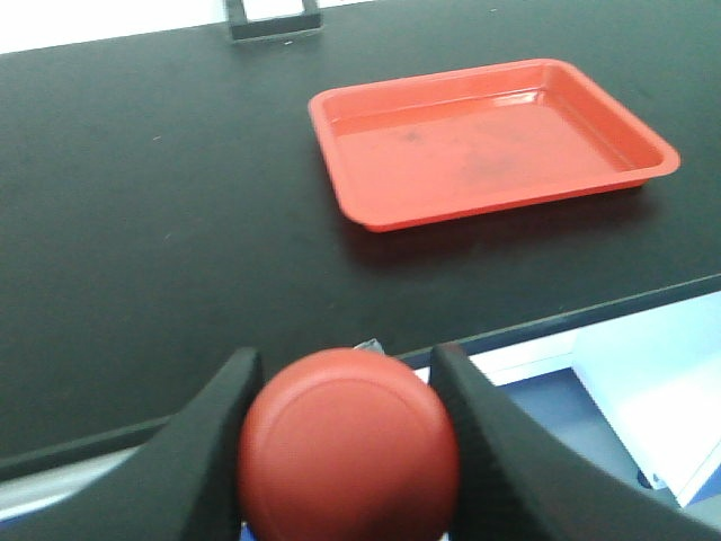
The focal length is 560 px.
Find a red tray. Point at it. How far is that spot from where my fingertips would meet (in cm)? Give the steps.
Where the fingertips would meet: at (352, 386), depth ≈ 12.0 cm
Red tray: at (436, 147), depth ≈ 63.3 cm
Ahead = object depth - fingertip depth = 63.3 - 12.0 = 51.3 cm
Right of the fingertips ≈ 9.6 cm
Down from the fingertips ≈ -14.3 cm
Distance = √(ahead² + right² + down²) = √(51.3² + 9.6² + (-14.3)²) = 54.1 cm
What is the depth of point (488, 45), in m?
0.838
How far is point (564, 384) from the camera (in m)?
1.309
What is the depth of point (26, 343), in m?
0.457
